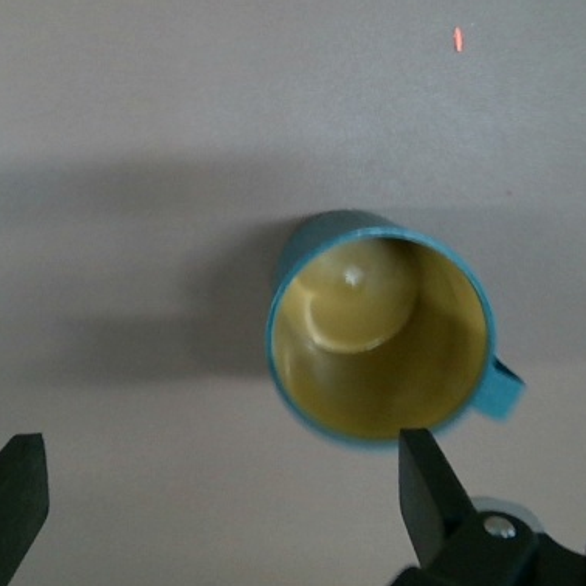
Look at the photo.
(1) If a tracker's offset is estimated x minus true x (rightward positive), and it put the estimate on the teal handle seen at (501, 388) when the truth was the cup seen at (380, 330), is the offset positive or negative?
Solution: positive
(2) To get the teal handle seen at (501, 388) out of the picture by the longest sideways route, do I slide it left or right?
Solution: left
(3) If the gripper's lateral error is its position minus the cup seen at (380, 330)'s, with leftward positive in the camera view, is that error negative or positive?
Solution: positive
